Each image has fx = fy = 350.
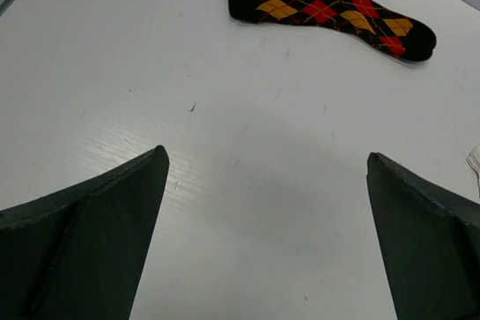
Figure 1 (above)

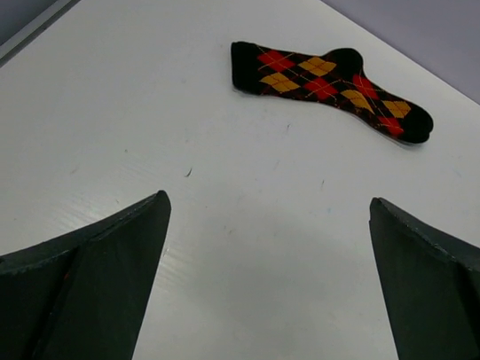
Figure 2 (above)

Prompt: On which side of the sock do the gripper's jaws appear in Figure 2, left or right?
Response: left

